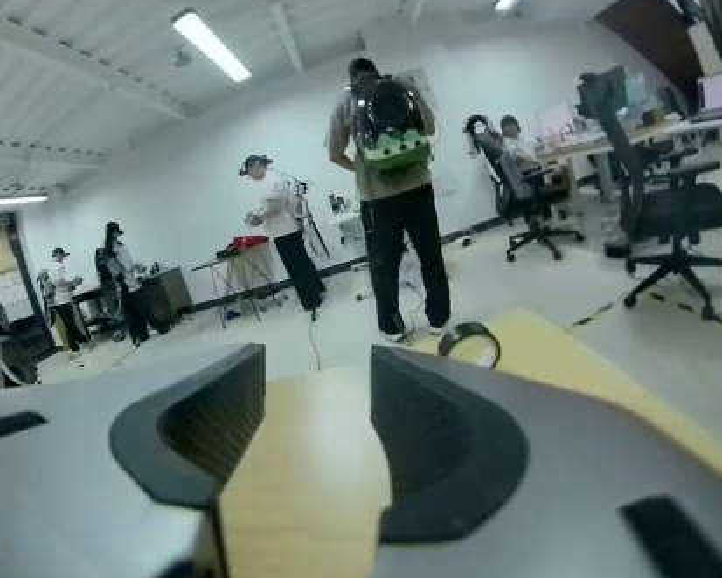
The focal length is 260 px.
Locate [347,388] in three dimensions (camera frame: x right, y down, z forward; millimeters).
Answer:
(-16, 135, 362)

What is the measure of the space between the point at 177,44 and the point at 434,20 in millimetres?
3226

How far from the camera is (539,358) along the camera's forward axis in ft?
0.943

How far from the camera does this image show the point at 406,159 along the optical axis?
3.533ft

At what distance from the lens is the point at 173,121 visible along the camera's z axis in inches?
107.20

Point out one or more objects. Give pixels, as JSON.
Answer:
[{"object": "roll", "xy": [465, 344]}]

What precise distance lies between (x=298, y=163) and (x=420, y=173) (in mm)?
2292

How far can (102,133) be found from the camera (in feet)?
7.227

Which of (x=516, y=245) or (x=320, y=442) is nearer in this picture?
(x=320, y=442)

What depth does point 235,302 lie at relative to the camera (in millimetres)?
3502

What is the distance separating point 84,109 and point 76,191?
7.811 ft

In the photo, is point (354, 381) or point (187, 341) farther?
point (187, 341)

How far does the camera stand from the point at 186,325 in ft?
10.416

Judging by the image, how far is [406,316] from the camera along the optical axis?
6.424ft

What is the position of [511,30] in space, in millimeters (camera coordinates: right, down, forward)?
(2359, -3392, 2436)

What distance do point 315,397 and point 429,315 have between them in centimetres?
136.2

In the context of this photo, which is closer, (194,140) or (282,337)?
(282,337)

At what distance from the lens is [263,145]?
2.934 meters
